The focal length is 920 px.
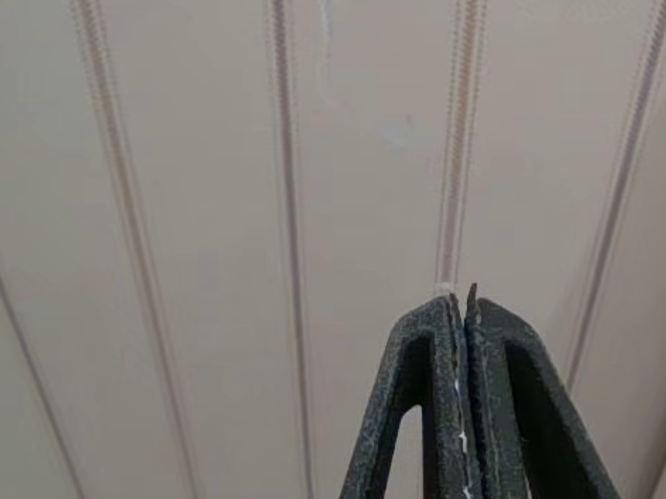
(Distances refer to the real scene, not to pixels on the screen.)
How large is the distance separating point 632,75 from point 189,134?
326mm

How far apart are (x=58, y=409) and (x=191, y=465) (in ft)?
0.506

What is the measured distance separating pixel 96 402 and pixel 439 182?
0.430 m

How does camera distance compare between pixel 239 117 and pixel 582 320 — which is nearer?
pixel 239 117

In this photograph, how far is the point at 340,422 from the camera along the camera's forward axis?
938 mm

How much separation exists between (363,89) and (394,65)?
0.096 feet

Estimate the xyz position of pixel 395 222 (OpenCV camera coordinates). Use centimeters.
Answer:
(5.4, -2.1, 76.4)

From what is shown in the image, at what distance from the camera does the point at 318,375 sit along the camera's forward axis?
2.934 feet

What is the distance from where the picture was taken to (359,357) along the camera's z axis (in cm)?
87.2

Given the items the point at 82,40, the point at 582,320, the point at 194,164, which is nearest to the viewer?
the point at 82,40

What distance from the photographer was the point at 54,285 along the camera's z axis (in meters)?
0.828

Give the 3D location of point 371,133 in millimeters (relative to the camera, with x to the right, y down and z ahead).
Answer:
(32, -85, 710)

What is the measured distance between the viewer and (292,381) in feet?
2.960

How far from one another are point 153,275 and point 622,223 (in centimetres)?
39.9

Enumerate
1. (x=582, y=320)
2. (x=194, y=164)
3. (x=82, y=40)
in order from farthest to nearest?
1. (x=582, y=320)
2. (x=194, y=164)
3. (x=82, y=40)

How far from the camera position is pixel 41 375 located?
0.911 metres

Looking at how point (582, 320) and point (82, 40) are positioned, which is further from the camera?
point (582, 320)

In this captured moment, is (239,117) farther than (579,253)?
No

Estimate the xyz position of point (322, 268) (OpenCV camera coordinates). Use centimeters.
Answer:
(-0.6, 1.8, 80.1)

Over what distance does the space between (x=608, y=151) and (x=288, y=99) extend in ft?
0.801

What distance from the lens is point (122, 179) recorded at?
750mm

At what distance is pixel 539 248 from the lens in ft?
2.535

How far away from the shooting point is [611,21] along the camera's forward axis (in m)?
0.640
